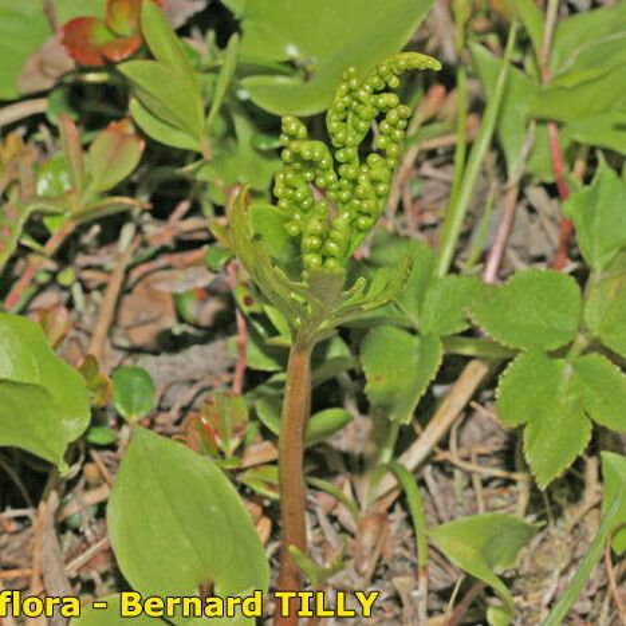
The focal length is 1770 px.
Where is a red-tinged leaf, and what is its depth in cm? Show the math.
Pixel: (73, 150)
Endpoints: (65, 114), (81, 191)
Apparent size = sqrt((81 - 65)**2 + (191 - 114)**2) = 79 px
Actual size ~ 1.3 cm
Depth = focal length * actual size / apparent size = 1770 * 1.3 / 79 = 29.1 cm
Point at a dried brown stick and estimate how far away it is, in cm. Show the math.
Pixel: (508, 211)
Endpoints: (488, 283), (534, 121)
Apparent size = sqrt((534 - 488)**2 + (283 - 121)**2) = 168 px
Actual size ~ 3.0 cm
Depth = focal length * actual size / apparent size = 1770 * 3.0 / 168 = 31.6 cm
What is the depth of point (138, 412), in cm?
29.4
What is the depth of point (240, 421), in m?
0.287
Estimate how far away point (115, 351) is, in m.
0.310
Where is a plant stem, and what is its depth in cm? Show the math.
Pixel: (473, 164)
Endpoints: (439, 274), (516, 22)
Apparent size = sqrt((516 - 439)**2 + (274 - 22)**2) = 264 px
Actual size ~ 4.5 cm
Depth = focal length * actual size / apparent size = 1770 * 4.5 / 264 = 30.2 cm
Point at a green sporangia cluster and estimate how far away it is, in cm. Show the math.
Pixel: (341, 170)
Endpoints: (306, 270), (402, 52)
Apparent size = sqrt((402 - 306)**2 + (270 - 52)**2) = 238 px
Actual size ~ 3.1 cm
Depth = focal length * actual size / apparent size = 1770 * 3.1 / 238 = 23.1 cm
